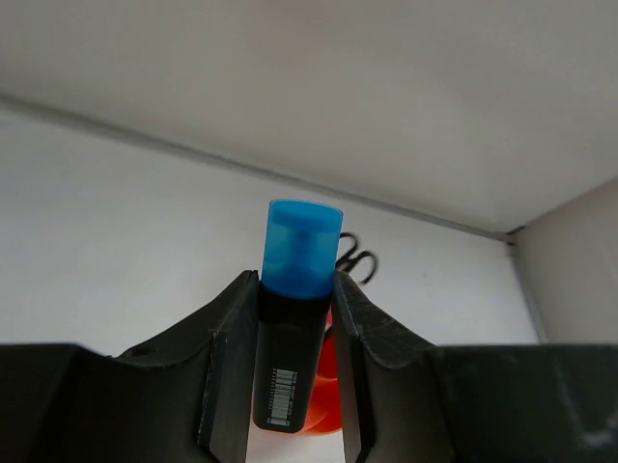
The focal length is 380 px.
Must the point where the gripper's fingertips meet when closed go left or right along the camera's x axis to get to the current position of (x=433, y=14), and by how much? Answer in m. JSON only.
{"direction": "right", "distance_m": 0.130}

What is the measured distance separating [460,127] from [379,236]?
0.209 metres

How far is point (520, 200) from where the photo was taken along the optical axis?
0.704m

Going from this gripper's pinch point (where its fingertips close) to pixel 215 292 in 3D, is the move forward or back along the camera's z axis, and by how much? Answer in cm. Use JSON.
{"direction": "forward", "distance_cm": 30.3}

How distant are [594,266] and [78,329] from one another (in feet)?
2.743

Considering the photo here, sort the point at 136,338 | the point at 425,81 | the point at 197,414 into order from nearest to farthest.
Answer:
the point at 197,414, the point at 136,338, the point at 425,81

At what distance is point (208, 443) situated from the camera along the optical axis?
64mm

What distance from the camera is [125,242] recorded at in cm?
42.7

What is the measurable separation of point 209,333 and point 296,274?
47 mm

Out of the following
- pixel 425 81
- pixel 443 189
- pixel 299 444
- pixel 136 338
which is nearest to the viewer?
pixel 136 338

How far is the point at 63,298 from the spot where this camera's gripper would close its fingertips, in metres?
0.331

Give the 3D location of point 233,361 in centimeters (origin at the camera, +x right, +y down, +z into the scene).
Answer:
(-1.5, 2.3, 7.0)

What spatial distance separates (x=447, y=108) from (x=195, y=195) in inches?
13.87

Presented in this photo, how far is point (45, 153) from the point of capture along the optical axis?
16.79 inches

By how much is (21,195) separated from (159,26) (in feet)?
0.752

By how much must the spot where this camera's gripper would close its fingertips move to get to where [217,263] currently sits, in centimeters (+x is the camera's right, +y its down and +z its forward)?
(-11.1, 1.7, 32.1)

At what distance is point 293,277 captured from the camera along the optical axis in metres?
0.128

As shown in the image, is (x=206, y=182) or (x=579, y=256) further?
(x=579, y=256)

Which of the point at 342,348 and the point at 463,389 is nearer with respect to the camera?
the point at 463,389

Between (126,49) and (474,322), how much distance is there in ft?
2.120

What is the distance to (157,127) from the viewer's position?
0.504 m

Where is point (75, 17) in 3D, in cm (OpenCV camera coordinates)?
(-23.3, -21.7, 37.0)

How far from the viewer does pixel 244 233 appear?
50.9 centimetres

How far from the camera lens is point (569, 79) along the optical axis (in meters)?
0.464

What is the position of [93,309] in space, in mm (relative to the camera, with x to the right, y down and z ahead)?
(-222, 73, 381)

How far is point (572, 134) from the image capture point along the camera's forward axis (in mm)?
553

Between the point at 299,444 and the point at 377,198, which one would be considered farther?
the point at 377,198
